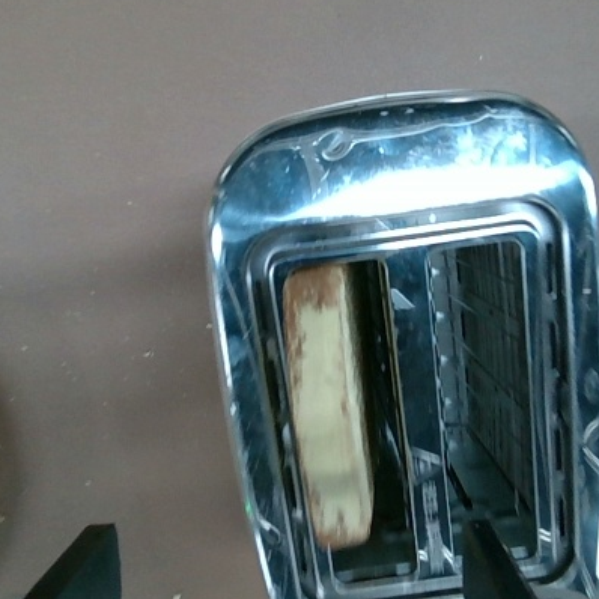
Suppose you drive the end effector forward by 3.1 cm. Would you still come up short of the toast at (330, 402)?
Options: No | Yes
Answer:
Yes
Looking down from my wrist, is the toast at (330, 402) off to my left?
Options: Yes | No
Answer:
No
